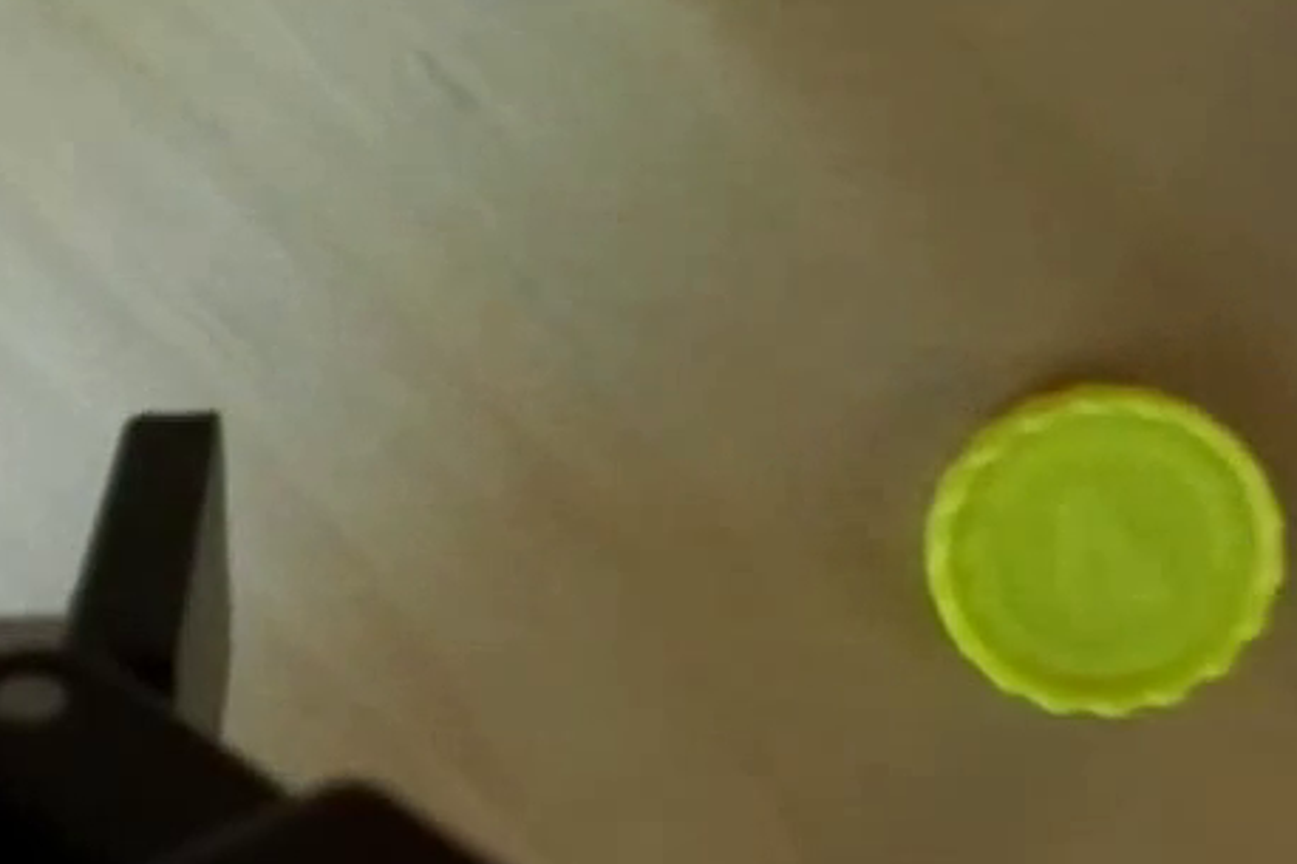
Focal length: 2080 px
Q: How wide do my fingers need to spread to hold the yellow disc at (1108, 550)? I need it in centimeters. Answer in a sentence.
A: The yellow disc at (1108, 550) is approximately 3.3 cm in width.
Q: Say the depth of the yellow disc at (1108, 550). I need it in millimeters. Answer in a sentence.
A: From where the picture was taken, the yellow disc at (1108, 550) is about 194 mm away.
